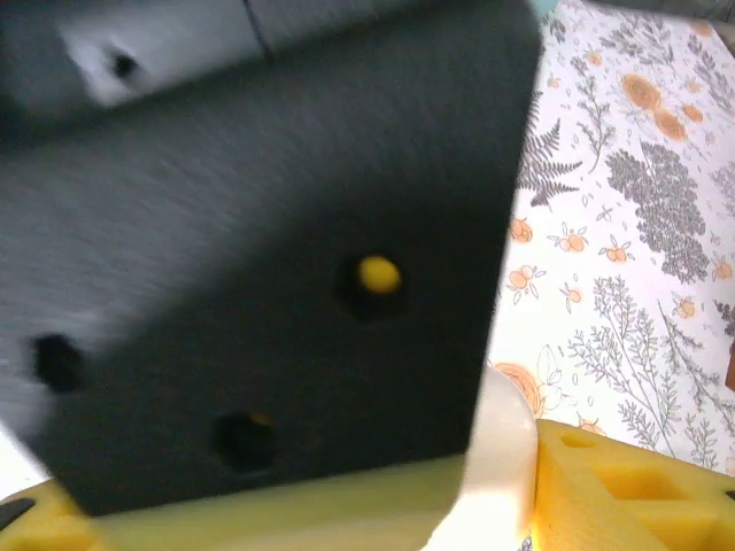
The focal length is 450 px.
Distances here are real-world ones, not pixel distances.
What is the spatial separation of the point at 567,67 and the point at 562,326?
9.91 inches

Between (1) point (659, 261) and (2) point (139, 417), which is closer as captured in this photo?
(2) point (139, 417)

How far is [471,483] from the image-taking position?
6.9cm

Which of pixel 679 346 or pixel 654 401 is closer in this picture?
pixel 654 401

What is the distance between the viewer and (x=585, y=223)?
0.333m

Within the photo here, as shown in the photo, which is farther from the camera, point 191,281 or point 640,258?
point 640,258

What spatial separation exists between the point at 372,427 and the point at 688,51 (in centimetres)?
57.6

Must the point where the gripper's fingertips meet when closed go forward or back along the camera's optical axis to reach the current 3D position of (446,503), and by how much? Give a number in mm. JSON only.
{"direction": "back", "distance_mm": 28}

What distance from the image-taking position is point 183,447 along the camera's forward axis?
0.179ft

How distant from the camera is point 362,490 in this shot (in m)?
0.062

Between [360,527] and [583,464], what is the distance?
0.121 ft

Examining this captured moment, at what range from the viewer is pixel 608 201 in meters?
0.347

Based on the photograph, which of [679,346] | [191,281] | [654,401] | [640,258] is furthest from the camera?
[640,258]

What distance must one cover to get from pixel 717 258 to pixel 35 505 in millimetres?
434

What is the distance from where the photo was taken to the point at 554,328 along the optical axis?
29.1 cm

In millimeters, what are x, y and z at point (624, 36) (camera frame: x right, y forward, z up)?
(252, 442, 238)

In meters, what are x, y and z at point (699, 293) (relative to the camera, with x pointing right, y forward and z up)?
(0.247, 0.332, -0.014)

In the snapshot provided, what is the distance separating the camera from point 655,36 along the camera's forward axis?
1.491ft

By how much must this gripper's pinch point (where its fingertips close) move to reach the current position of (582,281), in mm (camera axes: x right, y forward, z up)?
(147, 218, 31)

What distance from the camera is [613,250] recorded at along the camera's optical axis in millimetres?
329

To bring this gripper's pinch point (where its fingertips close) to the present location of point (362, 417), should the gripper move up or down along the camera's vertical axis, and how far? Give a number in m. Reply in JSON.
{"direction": "up", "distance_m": 0.018}

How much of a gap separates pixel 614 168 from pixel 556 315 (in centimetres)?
15.3

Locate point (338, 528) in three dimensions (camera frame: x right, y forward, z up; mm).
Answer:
(-4, 60, -34)

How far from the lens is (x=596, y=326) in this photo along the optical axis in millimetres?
300

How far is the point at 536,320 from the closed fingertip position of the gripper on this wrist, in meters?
0.224

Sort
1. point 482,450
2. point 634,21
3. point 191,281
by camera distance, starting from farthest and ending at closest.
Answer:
point 634,21 > point 482,450 > point 191,281
